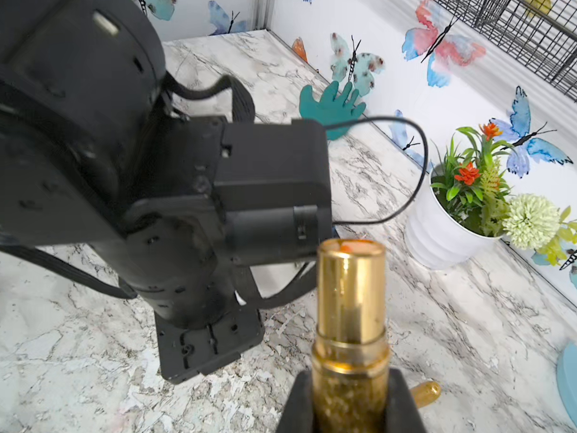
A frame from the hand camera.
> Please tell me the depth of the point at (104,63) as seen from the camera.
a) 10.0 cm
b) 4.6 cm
a) 10.0 cm
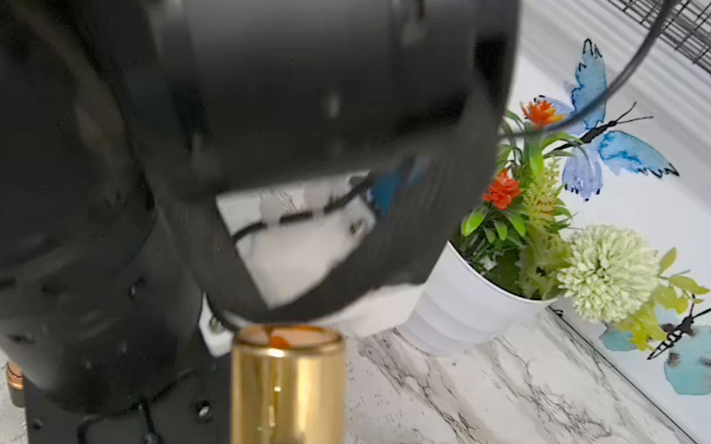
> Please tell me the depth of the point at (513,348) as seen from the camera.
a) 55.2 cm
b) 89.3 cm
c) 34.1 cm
a) 55.2 cm
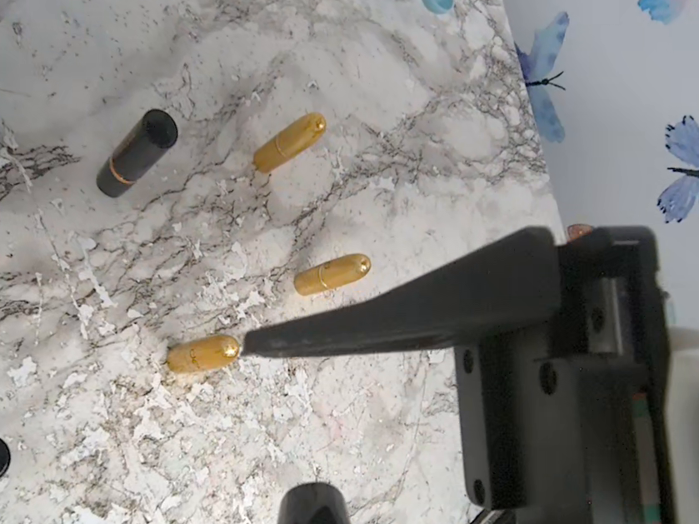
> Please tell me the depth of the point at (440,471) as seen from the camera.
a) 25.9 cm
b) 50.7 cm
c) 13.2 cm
b) 50.7 cm
